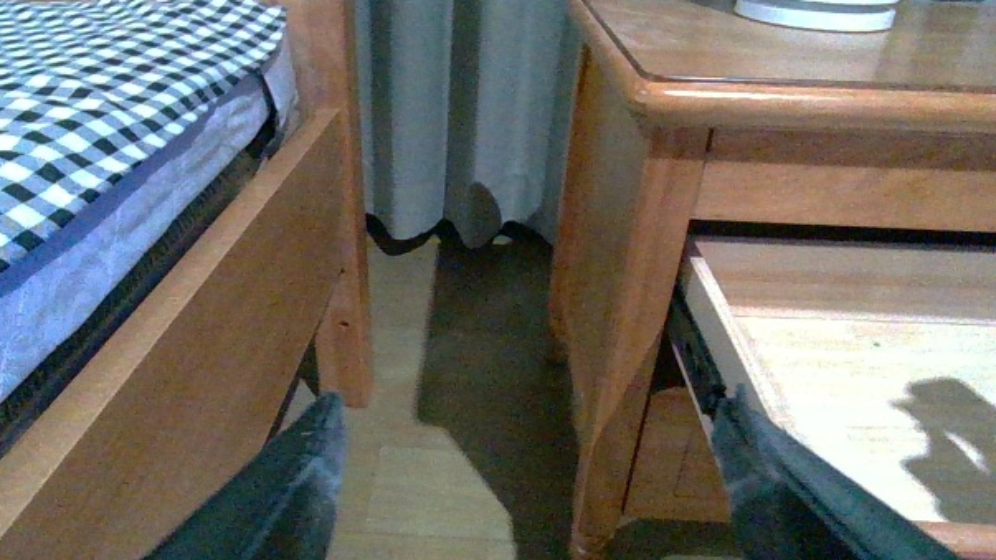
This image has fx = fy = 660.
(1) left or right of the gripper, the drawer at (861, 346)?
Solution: right
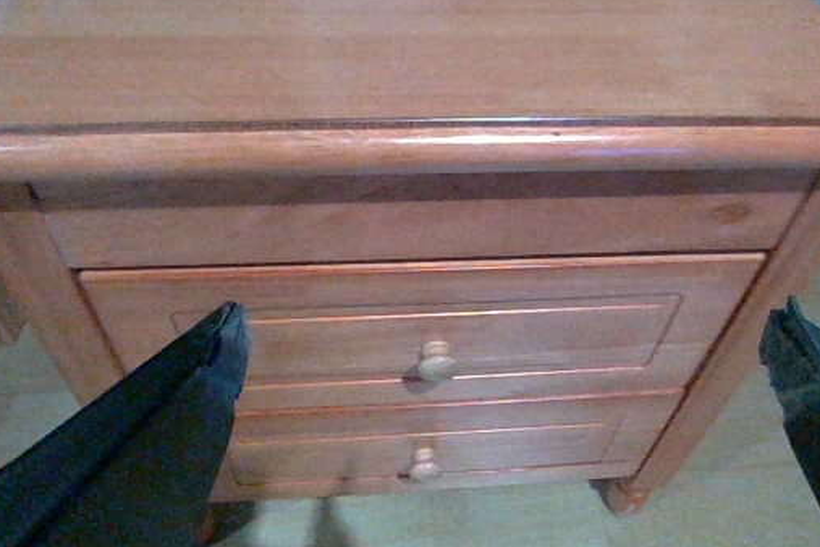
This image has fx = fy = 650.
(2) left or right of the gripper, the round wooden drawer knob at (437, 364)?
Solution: left
